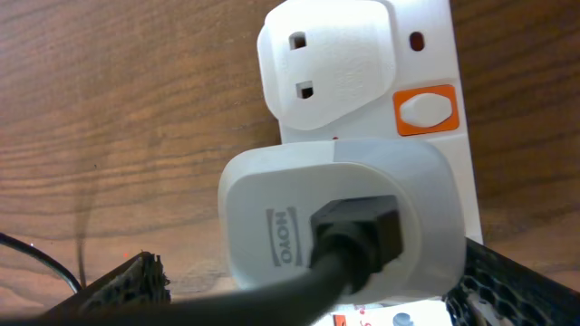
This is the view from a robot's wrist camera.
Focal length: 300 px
Which is further off, the spot at column 505, row 15 or the spot at column 180, row 283?
=> Ranking the spot at column 505, row 15 and the spot at column 180, row 283 by depth, the farther comes out as the spot at column 180, row 283.
From the camera, how far is the spot at column 210, row 237? A rough figure will do.
=> From where the picture was taken, the spot at column 210, row 237 is about 6 inches away.
hey which is further back, the spot at column 548, row 178 or the spot at column 412, row 277
=> Comparing the spot at column 412, row 277 and the spot at column 548, row 178, the more distant object is the spot at column 548, row 178.
Give me the range from the camera to the spot at column 41, row 37. A rough figure will do.
=> The range from the camera to the spot at column 41, row 37 is 7 inches.
Please compute the straight-line distance between the spot at column 505, row 15 and the spot at column 18, row 77. A rough figure will do.
=> The 3D distance between the spot at column 505, row 15 and the spot at column 18, row 77 comes to 11 inches.
